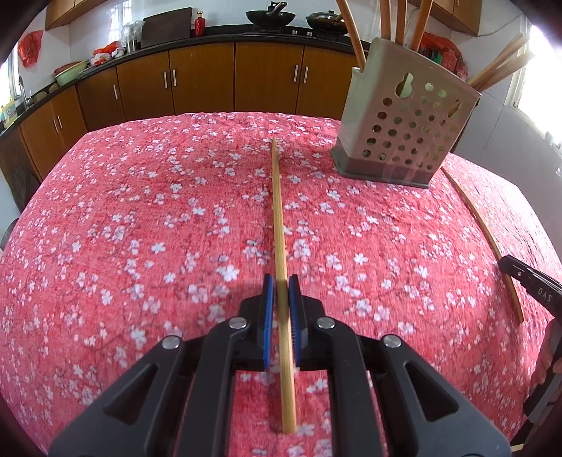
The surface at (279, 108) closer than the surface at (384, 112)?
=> no
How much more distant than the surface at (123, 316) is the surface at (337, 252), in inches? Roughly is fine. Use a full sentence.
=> Behind the surface at (123, 316), at a greater camera distance, sits the surface at (337, 252), by 2in.
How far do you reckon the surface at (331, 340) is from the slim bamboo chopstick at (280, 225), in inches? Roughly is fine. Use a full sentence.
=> The surface at (331, 340) and the slim bamboo chopstick at (280, 225) sit about 4in from each other.
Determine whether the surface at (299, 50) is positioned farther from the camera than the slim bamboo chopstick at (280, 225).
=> yes
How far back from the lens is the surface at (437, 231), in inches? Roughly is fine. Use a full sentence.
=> The surface at (437, 231) appears at a camera distance of 7in.
